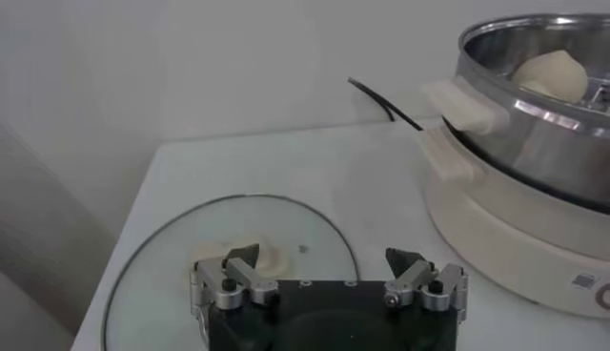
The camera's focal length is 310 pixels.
Please tell me whether the point at <206, 34> or the point at <544, 189> is farther from the camera.
[1] the point at <206, 34> [2] the point at <544, 189>
[1] the point at <206, 34>
Which of the point at <199, 173> and the point at <7, 270> is at the front, depth-wise?
[1] the point at <199, 173> [2] the point at <7, 270>
[1] the point at <199, 173>
Which is closest to the camera between the point at <5, 157> and the point at <189, 258>?
[1] the point at <5, 157> [2] the point at <189, 258>
[2] the point at <189, 258>
The point at <189, 258> to the point at <7, 270>, how far?
[1] 33.3 cm [2] 265.2 cm [3] 66.6 cm [4] 132.9 cm
[3] 66.6 cm
